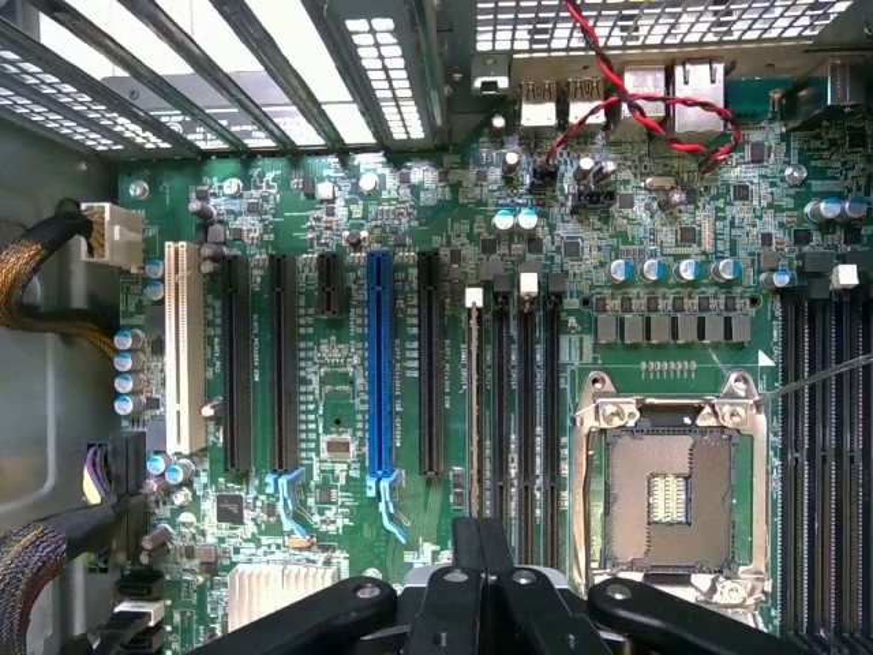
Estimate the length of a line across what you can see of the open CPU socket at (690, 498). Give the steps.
Physical size ≈ 7.8 cm
Edges: (573, 498), (768, 498)
Size in the image = 768 - 573 = 195 px
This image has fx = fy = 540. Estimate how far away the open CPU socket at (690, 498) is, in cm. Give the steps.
Depth = focal length · physical size / size in the image = 540 · 7.8 / 195 = 21.6 cm
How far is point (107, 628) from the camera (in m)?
0.221
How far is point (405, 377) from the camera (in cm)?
22.4
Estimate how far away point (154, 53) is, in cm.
14.6
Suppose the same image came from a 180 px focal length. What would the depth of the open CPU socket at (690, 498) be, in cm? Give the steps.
Depth = focal length · physical size / size in the image = 180 · 7.8 / 195 = 7.2 cm
